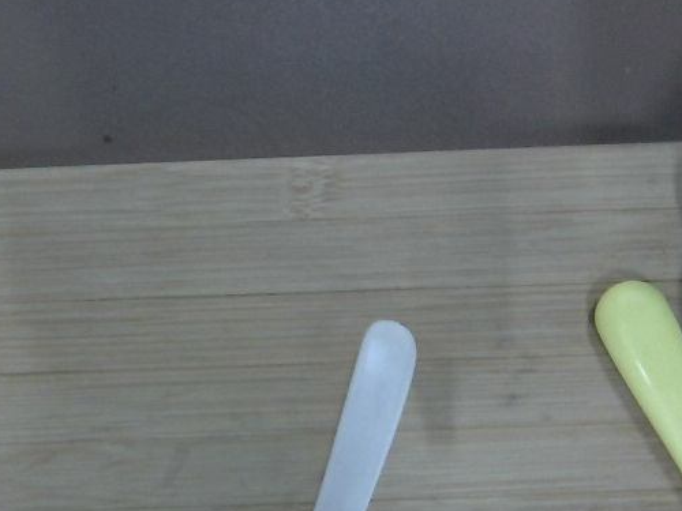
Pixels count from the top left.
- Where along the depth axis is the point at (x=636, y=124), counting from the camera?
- 209 mm
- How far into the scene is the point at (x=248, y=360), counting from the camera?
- 193 mm
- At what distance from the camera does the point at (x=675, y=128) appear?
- 209 mm
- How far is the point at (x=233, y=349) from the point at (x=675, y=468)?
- 143 mm
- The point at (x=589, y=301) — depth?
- 196 mm
